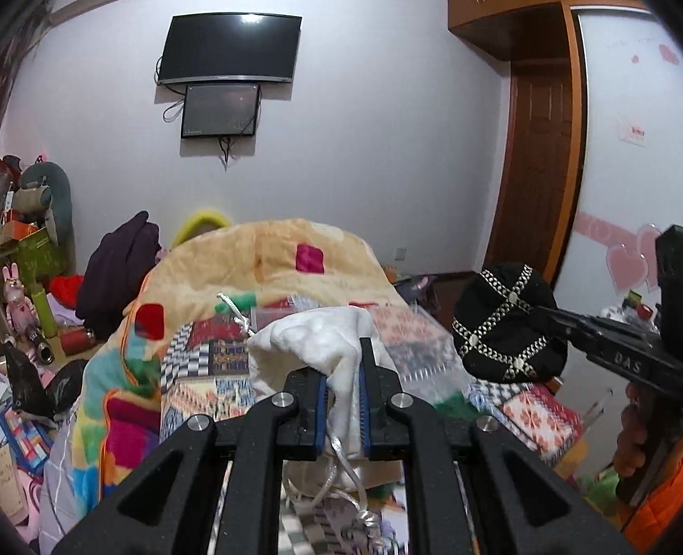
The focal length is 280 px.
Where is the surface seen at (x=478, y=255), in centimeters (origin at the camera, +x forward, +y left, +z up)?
(228.3, -124.2, 19.8)

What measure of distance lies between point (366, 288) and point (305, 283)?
186 millimetres

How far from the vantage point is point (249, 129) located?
1.208 meters

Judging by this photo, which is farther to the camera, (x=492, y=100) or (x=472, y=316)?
(x=492, y=100)

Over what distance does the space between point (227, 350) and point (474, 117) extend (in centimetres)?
225.2

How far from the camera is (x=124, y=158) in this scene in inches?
41.25

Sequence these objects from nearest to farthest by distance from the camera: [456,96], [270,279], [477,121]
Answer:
[270,279], [456,96], [477,121]

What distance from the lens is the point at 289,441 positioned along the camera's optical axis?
0.066 metres

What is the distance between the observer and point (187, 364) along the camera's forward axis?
0.320 meters

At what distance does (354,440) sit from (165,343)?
1.860 ft

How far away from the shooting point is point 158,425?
31.7 centimetres

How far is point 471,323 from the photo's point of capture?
20.2 centimetres

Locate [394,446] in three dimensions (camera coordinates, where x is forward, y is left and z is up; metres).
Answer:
(0.064, -0.014, -0.046)

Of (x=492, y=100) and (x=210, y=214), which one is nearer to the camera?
(x=210, y=214)

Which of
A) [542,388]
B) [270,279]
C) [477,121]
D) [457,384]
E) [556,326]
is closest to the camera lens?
[556,326]

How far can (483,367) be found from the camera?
177 millimetres

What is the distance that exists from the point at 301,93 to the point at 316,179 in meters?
0.522

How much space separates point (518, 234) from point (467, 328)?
211.6cm

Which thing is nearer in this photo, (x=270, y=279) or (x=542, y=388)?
(x=542, y=388)

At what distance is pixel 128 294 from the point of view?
0.580 m

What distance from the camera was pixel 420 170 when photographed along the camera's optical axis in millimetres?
1742

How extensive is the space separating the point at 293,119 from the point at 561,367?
1.567 metres

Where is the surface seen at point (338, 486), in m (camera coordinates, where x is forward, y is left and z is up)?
(0.090, 0.001, -0.086)
